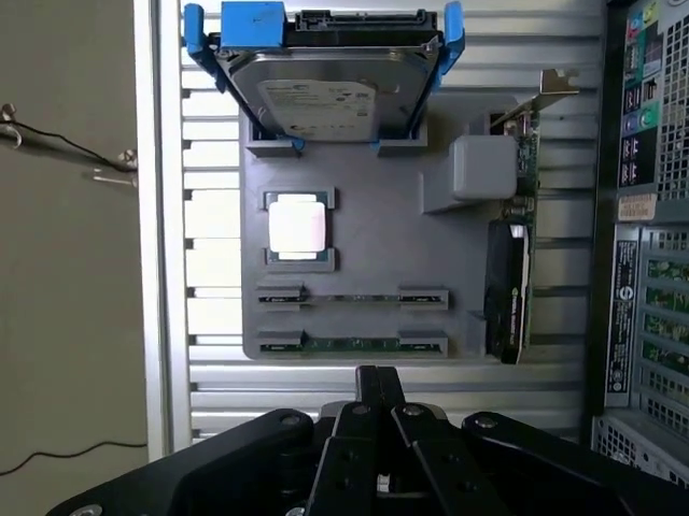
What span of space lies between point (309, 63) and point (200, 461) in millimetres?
166

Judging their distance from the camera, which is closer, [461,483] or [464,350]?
[461,483]

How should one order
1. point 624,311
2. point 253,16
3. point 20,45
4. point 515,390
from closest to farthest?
point 253,16
point 624,311
point 515,390
point 20,45

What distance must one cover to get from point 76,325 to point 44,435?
1.174ft

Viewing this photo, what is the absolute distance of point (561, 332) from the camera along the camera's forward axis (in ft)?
1.15

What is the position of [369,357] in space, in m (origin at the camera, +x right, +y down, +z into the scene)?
(0.020, 0.074, 0.332)

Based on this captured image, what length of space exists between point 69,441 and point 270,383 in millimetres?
1240

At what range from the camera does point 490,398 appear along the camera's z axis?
0.35 metres

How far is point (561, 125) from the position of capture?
337mm

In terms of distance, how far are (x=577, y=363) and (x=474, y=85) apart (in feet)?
0.80

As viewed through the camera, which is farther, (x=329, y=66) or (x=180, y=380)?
(x=180, y=380)

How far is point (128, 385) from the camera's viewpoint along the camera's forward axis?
1218mm

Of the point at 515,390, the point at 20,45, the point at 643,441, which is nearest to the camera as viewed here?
the point at 643,441

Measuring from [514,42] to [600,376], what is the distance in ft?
0.90

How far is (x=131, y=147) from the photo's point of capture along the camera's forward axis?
1.17m

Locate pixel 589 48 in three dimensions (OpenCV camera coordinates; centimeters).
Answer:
(19.5, -17.0, 33.1)

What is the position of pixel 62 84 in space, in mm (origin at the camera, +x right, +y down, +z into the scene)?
(-785, -501, 1171)

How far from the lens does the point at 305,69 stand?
7.61 inches

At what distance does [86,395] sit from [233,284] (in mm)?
1163

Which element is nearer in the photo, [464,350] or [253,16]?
[253,16]

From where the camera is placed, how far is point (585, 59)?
332 millimetres

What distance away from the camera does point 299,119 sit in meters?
0.27

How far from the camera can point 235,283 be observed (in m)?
0.35
